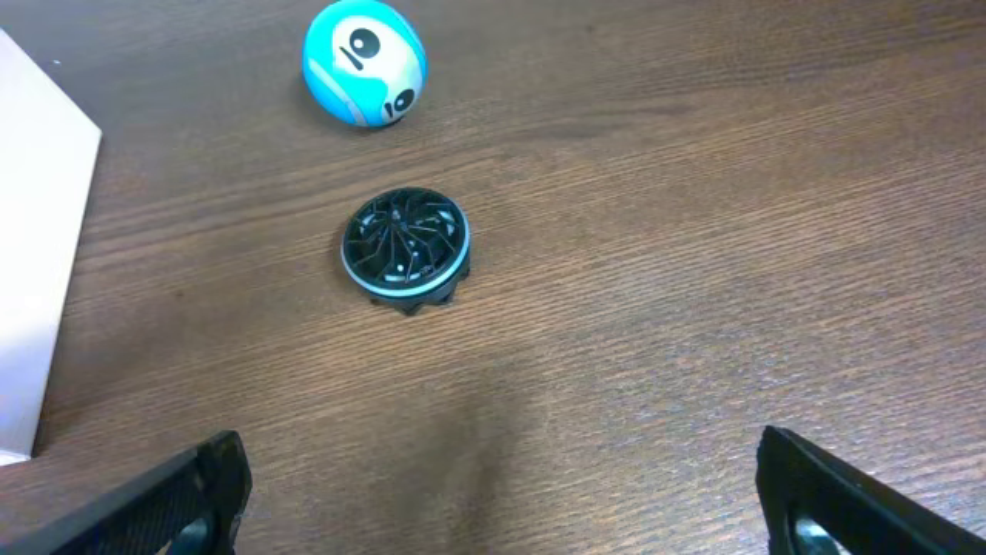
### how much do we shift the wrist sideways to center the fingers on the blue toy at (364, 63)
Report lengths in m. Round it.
left 0.06

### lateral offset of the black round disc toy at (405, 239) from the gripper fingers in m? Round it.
left 0.03

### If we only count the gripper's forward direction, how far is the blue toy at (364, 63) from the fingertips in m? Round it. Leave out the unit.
0.17

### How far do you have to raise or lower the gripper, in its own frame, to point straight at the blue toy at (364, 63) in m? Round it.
up 0.06

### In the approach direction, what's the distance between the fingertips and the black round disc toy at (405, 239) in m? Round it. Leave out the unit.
0.12

